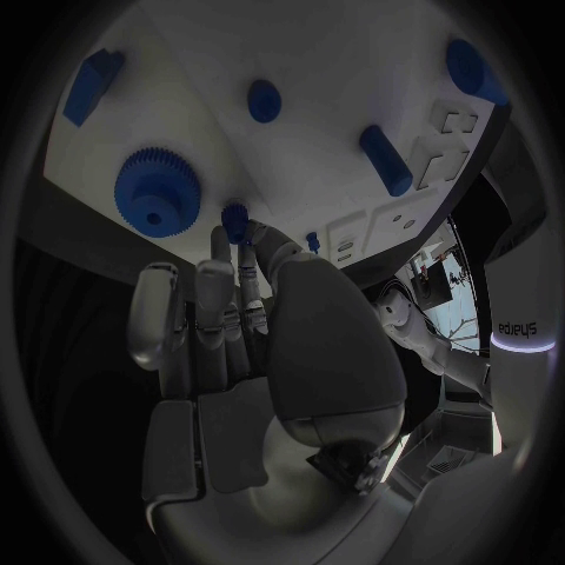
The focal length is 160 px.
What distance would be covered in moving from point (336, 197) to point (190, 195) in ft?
0.417

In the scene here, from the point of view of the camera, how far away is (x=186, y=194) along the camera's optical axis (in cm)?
8.6

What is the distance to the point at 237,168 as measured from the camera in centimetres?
9.5

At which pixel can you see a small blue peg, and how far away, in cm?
(234,219), 11.8 cm

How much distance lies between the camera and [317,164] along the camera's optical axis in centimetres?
9.2

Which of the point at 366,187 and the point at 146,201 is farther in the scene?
the point at 366,187

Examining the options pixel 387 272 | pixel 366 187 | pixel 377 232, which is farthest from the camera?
pixel 387 272

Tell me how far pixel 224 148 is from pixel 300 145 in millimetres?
46

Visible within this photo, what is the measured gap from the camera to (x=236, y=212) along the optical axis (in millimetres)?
119

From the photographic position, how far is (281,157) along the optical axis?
84 mm

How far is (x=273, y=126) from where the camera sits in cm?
6.6

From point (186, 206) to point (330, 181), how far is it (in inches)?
4.15

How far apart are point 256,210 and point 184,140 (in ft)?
0.249

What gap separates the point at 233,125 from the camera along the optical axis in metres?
0.060

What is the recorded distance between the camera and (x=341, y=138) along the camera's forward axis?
0.252 feet

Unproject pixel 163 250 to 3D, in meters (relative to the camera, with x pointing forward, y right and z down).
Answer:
(0.138, -0.122, -0.027)

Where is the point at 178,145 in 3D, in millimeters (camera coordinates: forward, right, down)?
(67, -59, -64)

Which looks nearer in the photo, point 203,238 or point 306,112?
point 306,112
